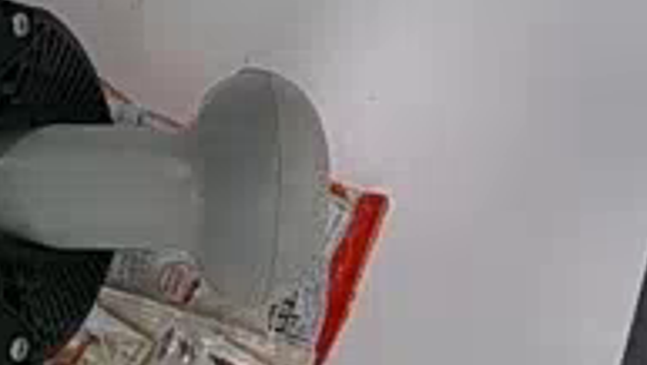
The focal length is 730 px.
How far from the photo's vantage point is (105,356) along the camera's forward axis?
23.2 cm

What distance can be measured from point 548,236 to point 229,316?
0.902ft

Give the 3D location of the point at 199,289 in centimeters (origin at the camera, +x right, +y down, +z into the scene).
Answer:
(-4.4, 3.8, 26.0)

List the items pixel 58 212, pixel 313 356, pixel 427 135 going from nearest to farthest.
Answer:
pixel 58 212 → pixel 313 356 → pixel 427 135

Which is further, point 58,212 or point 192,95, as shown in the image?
point 192,95

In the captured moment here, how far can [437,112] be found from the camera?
402 millimetres

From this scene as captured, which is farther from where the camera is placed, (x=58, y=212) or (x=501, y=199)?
(x=501, y=199)

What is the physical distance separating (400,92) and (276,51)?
3.20 inches

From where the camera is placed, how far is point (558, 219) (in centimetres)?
47.9

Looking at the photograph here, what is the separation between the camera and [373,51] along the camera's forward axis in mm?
371

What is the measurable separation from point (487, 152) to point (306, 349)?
0.639 feet

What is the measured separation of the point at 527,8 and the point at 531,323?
0.200m

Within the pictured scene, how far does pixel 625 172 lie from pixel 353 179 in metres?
0.269

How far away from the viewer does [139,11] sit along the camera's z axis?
0.288 m

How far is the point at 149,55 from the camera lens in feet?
0.955

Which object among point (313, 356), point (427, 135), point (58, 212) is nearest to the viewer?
point (58, 212)

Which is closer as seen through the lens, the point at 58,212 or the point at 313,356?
the point at 58,212

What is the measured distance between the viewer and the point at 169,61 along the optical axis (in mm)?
297

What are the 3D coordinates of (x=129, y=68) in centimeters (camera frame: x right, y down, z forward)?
(-7.6, -4.5, 28.5)

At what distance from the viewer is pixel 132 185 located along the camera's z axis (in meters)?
0.195

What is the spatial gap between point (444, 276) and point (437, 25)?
14.0 cm

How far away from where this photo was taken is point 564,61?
0.482 metres

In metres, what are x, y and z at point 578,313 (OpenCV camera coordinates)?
(0.175, 0.090, 0.497)
